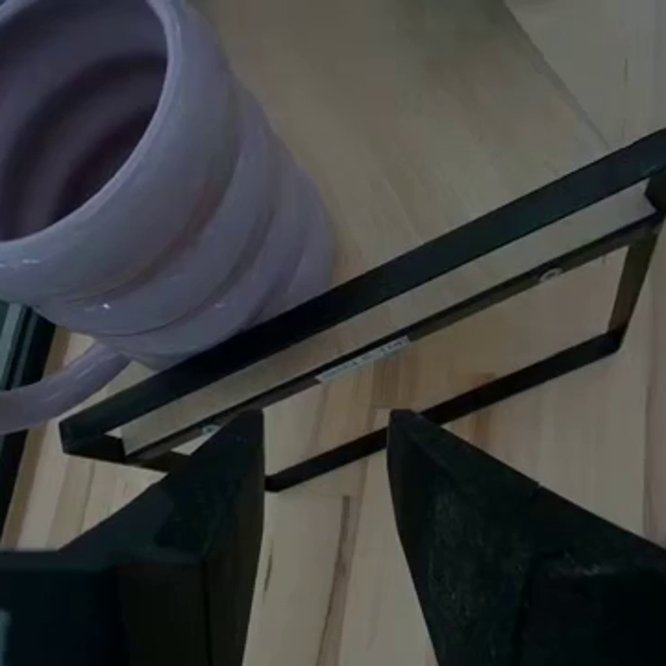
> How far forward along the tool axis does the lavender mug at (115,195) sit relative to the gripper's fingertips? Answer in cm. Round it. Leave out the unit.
3
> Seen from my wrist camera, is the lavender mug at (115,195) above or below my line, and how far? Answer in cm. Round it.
up: 4
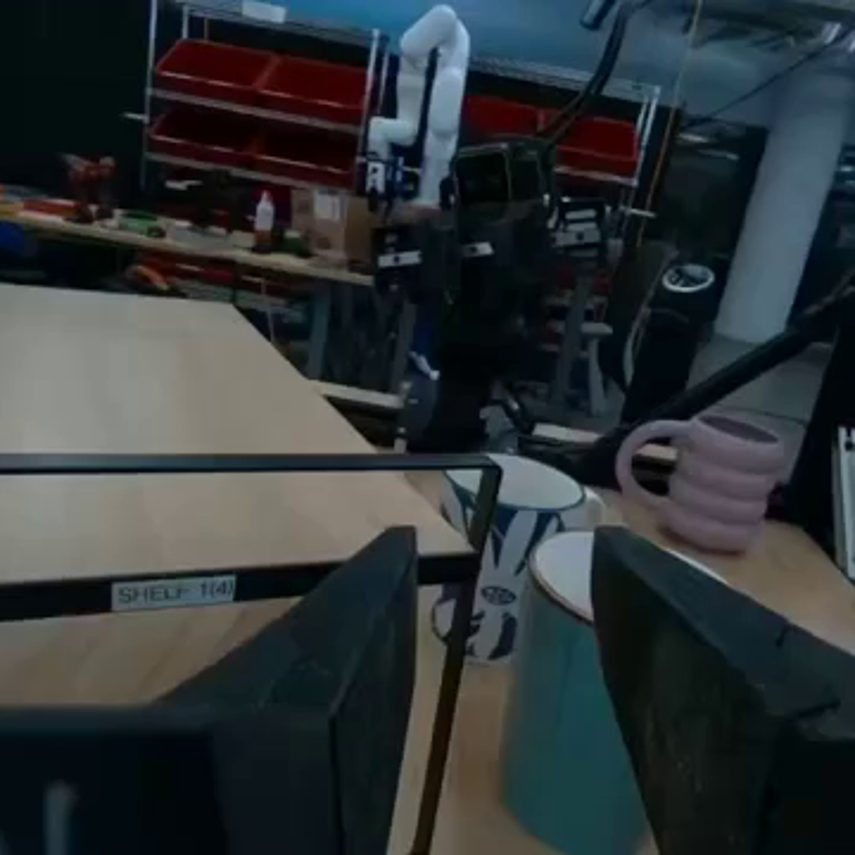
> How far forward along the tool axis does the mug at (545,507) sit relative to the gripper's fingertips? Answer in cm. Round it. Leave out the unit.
28
